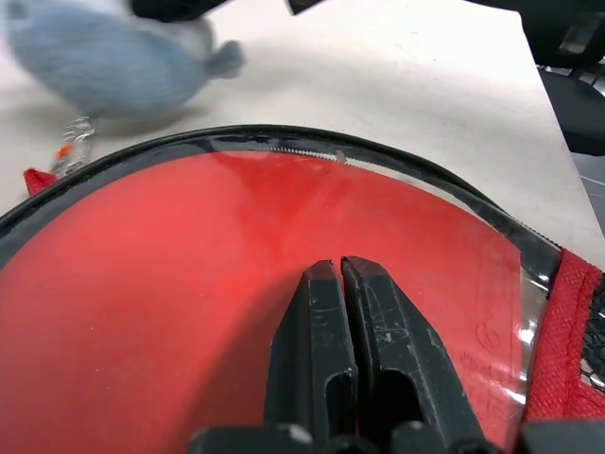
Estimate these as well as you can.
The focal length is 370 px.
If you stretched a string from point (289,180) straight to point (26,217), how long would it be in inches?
My estimate is 3.4 in.
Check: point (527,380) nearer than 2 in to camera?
No.
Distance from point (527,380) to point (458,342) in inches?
It comes to 0.8 in.
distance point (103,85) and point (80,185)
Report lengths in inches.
About 2.1 in, straight-line.
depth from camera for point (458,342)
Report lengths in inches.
Roughly 3.9 in.
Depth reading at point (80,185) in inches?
It's 5.2 in away.
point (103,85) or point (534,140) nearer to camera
That's point (103,85).
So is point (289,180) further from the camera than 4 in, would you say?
Yes.
